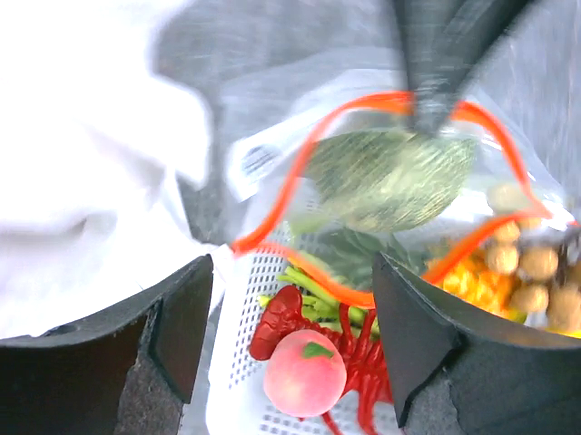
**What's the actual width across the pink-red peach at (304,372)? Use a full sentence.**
The width of the pink-red peach at (304,372) is 0.068m.

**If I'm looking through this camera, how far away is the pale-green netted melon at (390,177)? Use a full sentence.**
Relative to the camera, the pale-green netted melon at (390,177) sits at a depth of 0.182m.

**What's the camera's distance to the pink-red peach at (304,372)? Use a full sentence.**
The camera's distance to the pink-red peach at (304,372) comes out to 0.295m.

